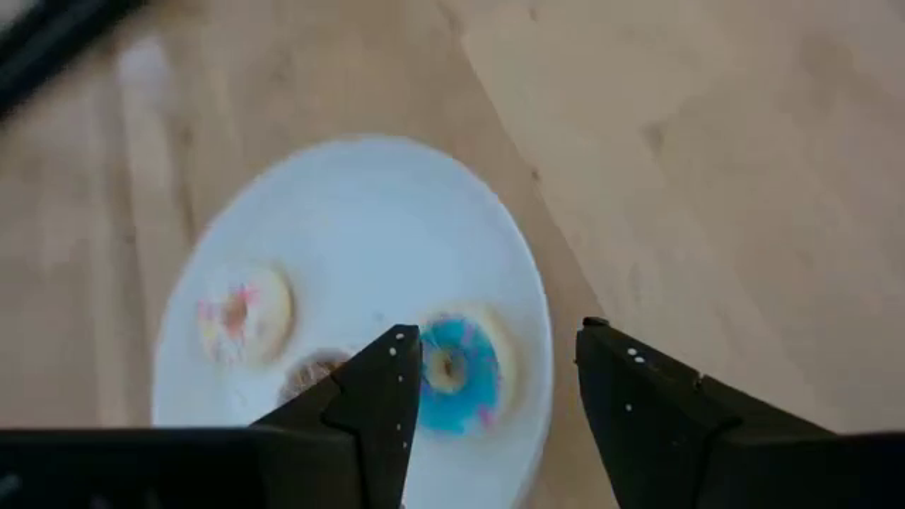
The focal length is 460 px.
Does the small donut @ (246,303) have a width above 100 millimeters?
no
camera frame: the location of the white plate @ (388,232) relative to the small donut @ (246,303), as left/right, up/down, forward/back distances?
75 millimeters right, 35 millimeters up, 21 millimeters back
